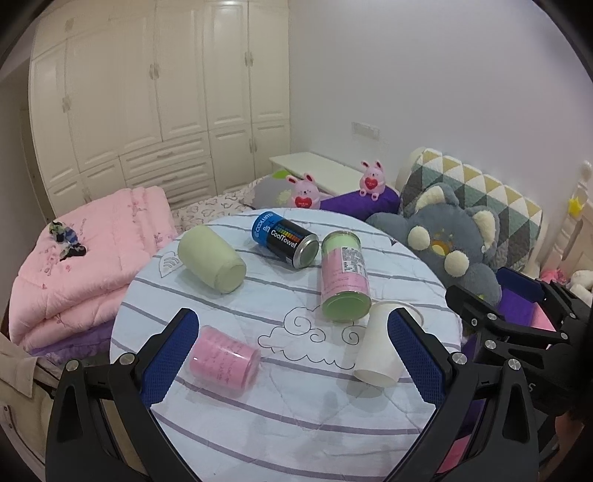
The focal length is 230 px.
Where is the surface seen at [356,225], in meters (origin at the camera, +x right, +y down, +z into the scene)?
(0.143, -0.040, 0.484)

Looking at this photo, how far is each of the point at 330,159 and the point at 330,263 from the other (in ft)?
5.100

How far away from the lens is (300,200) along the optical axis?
2.434ft

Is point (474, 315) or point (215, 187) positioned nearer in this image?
point (474, 315)

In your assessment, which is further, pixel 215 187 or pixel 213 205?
pixel 215 187

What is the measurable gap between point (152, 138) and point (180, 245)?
1637 mm

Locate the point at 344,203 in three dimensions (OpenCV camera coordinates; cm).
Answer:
(20.4, -15.5, 85.4)

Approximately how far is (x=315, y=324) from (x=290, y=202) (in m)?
0.537

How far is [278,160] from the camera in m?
1.659

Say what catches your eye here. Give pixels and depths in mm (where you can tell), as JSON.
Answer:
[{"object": "folded pink quilt", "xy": [85, 260]}, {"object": "pink cup", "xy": [224, 362], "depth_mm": 197}, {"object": "pink-and-green jar", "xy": [345, 274], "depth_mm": 280}, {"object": "pale green cup", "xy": [211, 260], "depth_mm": 312}, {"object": "black CoolTowel can", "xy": [285, 237], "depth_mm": 361}]

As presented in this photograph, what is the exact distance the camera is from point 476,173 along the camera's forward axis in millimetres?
700

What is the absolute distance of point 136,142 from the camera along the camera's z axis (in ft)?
4.422

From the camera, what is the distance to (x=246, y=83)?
1.549 m

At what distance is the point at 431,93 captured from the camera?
78.8 centimetres

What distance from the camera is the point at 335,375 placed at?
0.230 m

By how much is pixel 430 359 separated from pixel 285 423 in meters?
0.193

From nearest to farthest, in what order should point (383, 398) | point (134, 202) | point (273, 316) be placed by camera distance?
point (383, 398), point (273, 316), point (134, 202)

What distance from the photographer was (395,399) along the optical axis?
0.637ft
